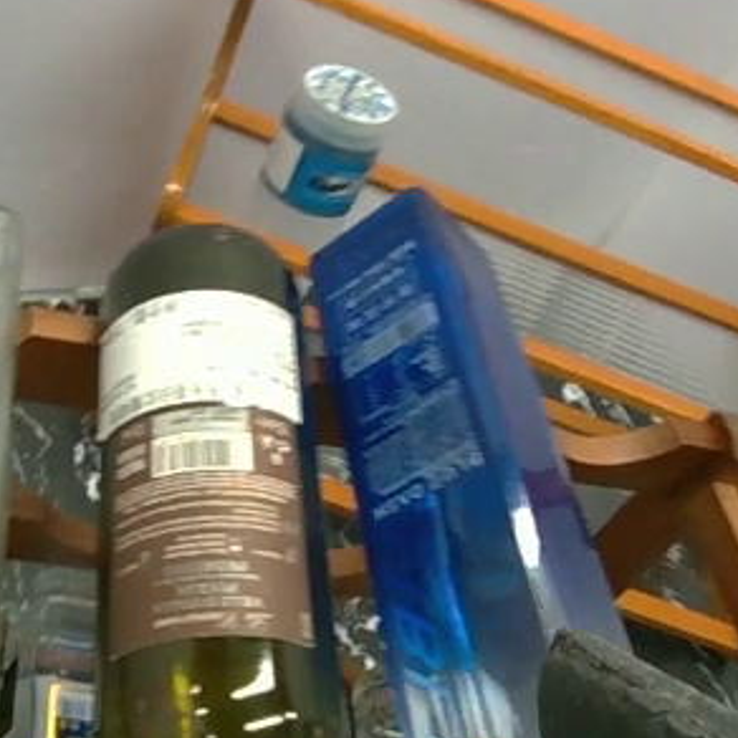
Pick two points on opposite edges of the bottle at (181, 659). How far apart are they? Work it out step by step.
Actual span ≈ 6.7 cm
Edge pixels: (99, 659), (334, 659)
Span in the image = 334 - 99 = 235 px
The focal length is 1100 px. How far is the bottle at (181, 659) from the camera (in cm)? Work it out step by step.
Distance = focal length * actual span / span in the image = 1100 * 6.7 / 235 = 31.4 cm
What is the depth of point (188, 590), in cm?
30.5
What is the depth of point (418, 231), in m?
0.419
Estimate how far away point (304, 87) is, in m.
0.650
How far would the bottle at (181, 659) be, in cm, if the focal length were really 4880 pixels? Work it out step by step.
Distance = focal length * actual span / span in the image = 4880 * 6.7 / 235 = 139.1 cm
